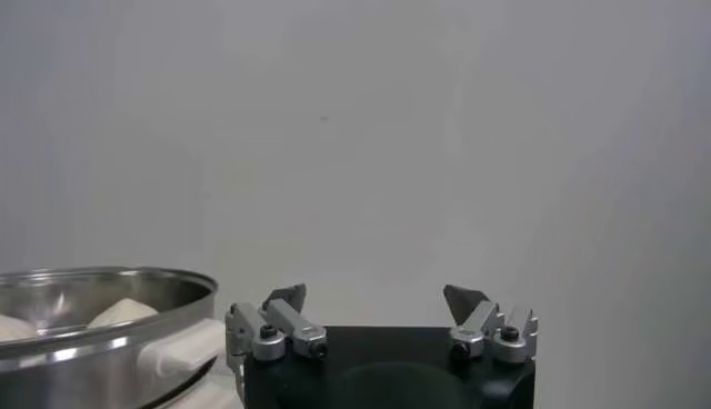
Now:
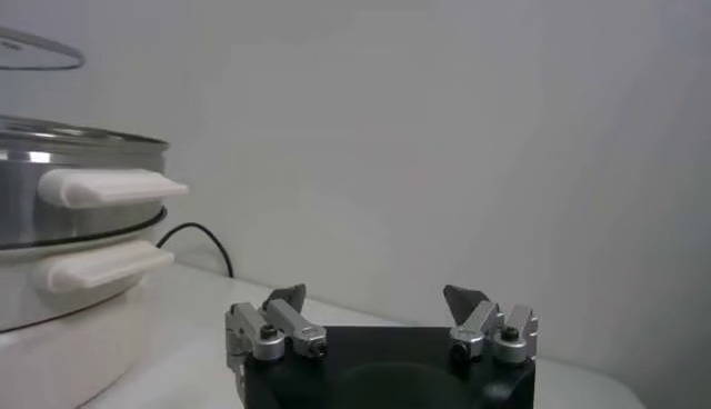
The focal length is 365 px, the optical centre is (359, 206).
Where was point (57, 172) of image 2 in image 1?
[150, 348]
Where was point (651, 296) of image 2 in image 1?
[663, 358]
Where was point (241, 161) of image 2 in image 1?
[264, 268]
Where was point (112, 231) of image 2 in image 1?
[186, 383]
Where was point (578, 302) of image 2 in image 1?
[597, 371]
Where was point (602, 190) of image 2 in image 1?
[597, 264]
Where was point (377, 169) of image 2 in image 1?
[391, 264]
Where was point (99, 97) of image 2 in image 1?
[125, 221]
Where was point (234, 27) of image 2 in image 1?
[249, 150]
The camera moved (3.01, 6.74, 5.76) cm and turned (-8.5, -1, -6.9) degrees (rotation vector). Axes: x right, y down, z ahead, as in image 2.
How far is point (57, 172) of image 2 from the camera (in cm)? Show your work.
In image 1: (150, 348)
Lens distortion: small
Without the rotation = (150, 348) rotated by (8.5, 1, 6.9) degrees = (155, 264)
Disparity in x = 155 - 57 = 98 px
Pixels from centre = 155 - 359 = -204 px
Depth = (focal length × move right - pixels from centre × move ahead) / disparity = (365 × 3.01 - (-204) × 5.76) / 98 = (1098.65 - (-1175.04)) / 98 = 2273.69 / 98 = 23.2 cm
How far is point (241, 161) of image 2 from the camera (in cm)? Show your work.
In image 1: (264, 268)
Lens distortion: small
Without the rotation = (264, 268) rotated by (8.5, 1, 6.9) degrees = (268, 202)
Disparity in y = 202 - 161 = 41 px
Pixels from centre = 202 - 206 = -4 px
Depth = (focal length × move down - pixels from centre × move ahead) / disparity = (365 × 6.74 - (-4) × 5.76) / 41 = (2460.1 - (-23.04)) / 41 = 2483.14 / 41 = 60.6 cm
